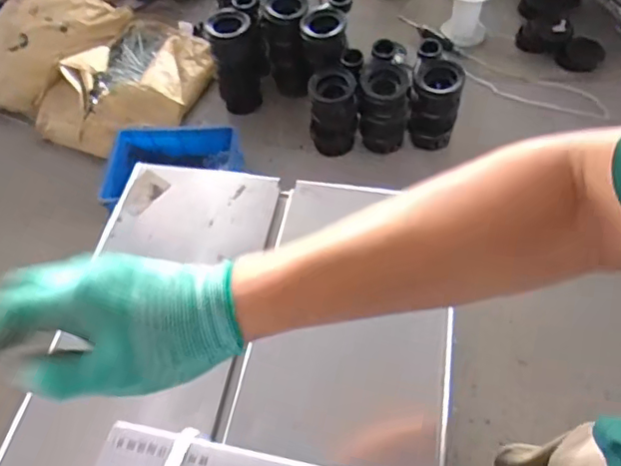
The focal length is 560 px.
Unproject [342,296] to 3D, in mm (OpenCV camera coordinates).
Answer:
(20, 38, 346)

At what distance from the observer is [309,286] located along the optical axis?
33.7 centimetres

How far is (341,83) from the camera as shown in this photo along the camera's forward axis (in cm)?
164.5

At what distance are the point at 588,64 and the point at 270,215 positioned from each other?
1.49 m

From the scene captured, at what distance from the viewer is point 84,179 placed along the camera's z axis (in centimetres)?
198.2

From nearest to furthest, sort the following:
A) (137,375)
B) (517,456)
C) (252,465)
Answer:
(137,375)
(252,465)
(517,456)

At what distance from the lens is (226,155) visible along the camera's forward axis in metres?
1.76

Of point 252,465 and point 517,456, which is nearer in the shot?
point 252,465

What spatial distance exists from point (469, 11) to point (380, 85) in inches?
24.69

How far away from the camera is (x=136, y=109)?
70.66 inches

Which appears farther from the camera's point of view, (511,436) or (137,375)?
(511,436)

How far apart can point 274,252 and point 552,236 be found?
0.17m

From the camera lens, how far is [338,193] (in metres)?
0.87

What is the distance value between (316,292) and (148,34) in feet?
6.76

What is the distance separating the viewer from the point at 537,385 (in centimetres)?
137.4

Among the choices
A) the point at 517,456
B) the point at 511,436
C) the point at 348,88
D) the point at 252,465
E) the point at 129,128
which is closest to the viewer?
the point at 252,465

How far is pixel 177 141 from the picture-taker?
1.77 m

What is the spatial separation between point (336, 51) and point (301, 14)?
16.1 centimetres

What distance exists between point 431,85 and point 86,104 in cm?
113.0

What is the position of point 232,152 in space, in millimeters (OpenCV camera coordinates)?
(-246, -257, 1741)

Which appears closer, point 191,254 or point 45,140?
point 191,254

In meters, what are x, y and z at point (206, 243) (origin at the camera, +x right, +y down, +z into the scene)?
(-0.162, 0.015, 0.870)

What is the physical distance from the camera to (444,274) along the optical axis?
361 mm
